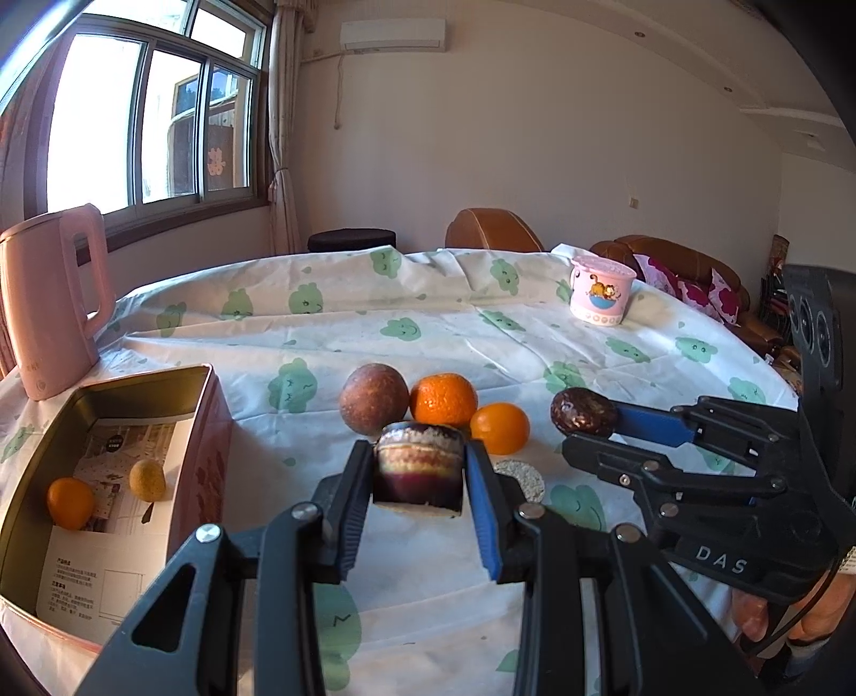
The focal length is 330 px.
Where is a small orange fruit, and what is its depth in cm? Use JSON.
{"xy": [441, 400], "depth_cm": 20.5}
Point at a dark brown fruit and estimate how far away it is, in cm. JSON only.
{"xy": [578, 409], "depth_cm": 14.4}
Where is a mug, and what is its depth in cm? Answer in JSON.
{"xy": [602, 284], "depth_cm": 38.8}
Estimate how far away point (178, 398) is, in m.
0.202
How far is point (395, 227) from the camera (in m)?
2.358
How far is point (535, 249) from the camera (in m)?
1.271
